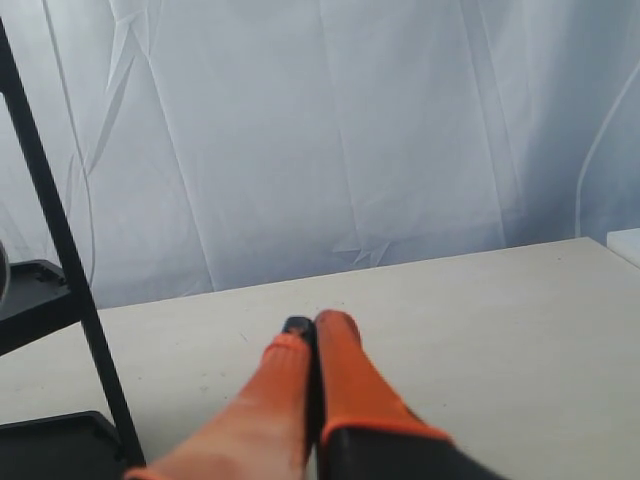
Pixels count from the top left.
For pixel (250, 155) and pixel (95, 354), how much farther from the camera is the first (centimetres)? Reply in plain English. Something like 36.6 cm.
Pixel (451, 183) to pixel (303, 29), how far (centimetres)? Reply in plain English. Just about 29.9 cm.
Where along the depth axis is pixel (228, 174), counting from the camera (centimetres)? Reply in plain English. Close to 73.1 cm.
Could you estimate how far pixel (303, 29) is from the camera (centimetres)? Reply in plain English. Roughly 65.9 cm from the viewpoint.
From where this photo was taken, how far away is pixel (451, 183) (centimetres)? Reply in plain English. I'd say 71.8 cm.
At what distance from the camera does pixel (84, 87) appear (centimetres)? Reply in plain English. Estimated at 70.2 cm.
